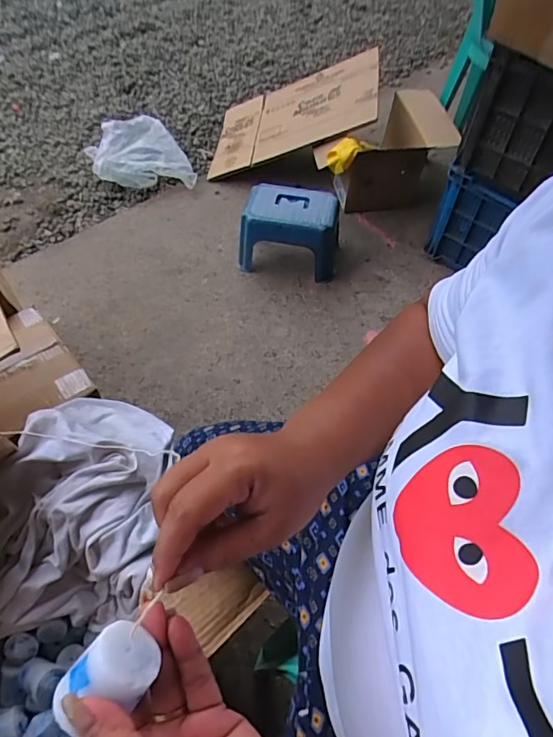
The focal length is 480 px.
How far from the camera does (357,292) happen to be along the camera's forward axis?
1.445 m

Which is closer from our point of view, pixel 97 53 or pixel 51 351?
pixel 51 351

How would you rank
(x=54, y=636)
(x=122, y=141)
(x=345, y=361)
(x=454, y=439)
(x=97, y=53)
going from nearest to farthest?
(x=454, y=439), (x=54, y=636), (x=345, y=361), (x=122, y=141), (x=97, y=53)

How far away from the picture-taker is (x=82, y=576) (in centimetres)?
59.9

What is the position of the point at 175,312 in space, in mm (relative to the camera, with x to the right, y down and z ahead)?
(-290, -160, 1388)

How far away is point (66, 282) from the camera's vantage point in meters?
1.437

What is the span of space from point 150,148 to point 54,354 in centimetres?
107.3

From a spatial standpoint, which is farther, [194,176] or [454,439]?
[194,176]

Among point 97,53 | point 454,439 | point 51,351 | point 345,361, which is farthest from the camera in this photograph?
point 97,53

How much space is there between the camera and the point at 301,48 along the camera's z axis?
235.5 cm

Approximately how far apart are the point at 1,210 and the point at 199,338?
886 mm

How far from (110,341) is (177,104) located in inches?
47.78

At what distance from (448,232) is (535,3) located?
585mm

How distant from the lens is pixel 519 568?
0.196 meters

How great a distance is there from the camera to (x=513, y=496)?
0.204 meters

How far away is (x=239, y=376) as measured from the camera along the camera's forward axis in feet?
4.115

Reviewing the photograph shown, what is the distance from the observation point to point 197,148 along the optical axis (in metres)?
1.838

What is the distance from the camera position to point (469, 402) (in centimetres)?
23.2

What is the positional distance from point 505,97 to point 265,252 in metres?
0.766

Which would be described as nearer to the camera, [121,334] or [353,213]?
[121,334]

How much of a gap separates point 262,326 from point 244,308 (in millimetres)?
81

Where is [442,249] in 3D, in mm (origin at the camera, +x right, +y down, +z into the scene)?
(513, -367, 1490)

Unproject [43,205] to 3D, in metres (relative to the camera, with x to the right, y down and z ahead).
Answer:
(-0.795, -0.556, 1.645)
